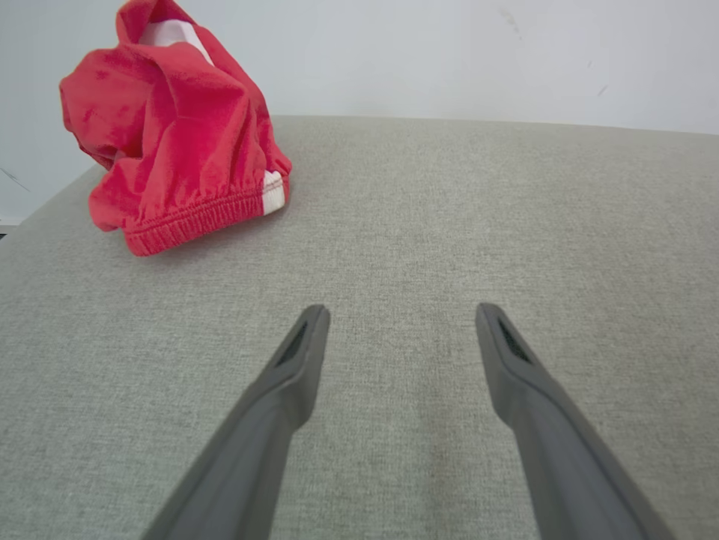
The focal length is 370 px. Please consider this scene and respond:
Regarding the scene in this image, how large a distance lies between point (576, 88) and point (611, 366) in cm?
54.4

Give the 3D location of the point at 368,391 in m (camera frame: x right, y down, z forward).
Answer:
(0.004, 0.051, 0.158)

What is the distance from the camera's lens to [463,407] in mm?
150

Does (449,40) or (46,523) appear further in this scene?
(449,40)

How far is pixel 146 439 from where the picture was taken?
0.151 metres

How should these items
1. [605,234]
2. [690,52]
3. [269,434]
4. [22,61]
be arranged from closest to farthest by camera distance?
[269,434] → [605,234] → [690,52] → [22,61]

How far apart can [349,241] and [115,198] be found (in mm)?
138

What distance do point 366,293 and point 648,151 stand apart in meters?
0.293

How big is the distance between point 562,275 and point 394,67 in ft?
1.526

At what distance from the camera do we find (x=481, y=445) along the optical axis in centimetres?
13.9

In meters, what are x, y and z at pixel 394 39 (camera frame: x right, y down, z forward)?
(0.049, -0.330, 0.515)

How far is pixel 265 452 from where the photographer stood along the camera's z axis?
0.222 feet

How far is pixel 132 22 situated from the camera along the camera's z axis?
0.730 ft

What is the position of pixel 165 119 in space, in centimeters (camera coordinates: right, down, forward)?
(-11.6, -9.0, 22.6)

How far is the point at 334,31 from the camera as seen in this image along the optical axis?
0.518 meters

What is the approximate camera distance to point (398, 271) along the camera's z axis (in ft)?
0.668

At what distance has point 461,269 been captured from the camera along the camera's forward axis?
20.2 centimetres

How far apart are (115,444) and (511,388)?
0.504ft

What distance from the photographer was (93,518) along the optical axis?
133 millimetres

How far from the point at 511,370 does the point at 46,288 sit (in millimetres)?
258

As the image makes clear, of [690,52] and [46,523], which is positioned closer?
[46,523]

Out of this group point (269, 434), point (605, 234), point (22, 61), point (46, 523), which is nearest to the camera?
point (269, 434)

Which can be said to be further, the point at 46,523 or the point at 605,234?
the point at 605,234
